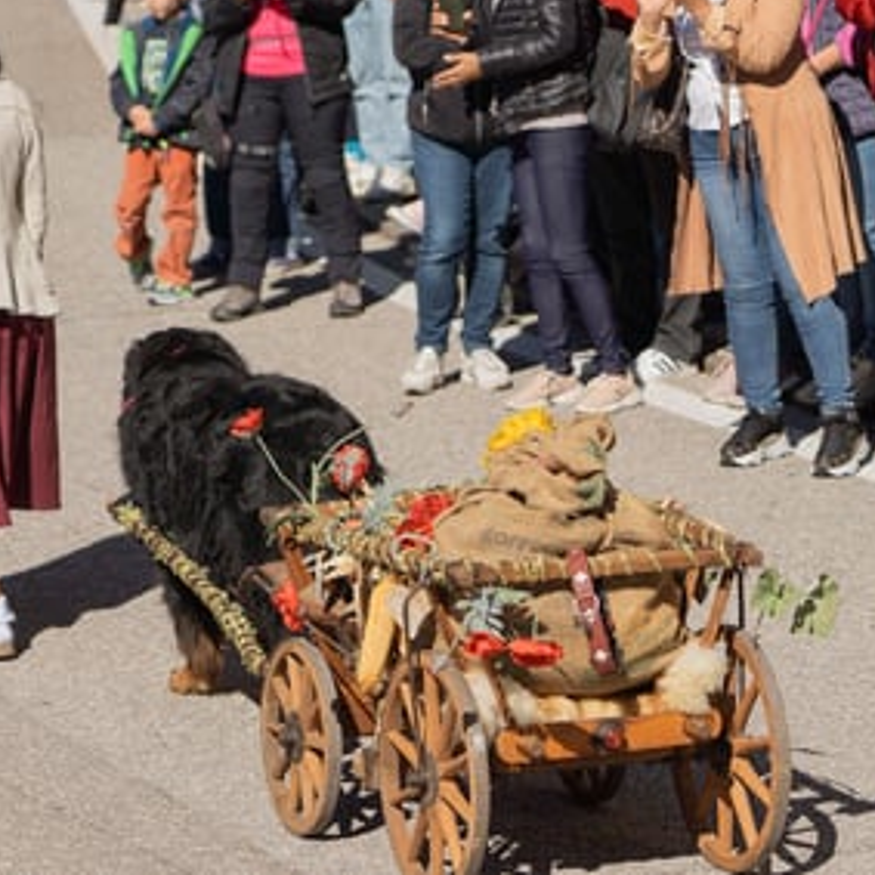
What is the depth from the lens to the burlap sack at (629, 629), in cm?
747.7
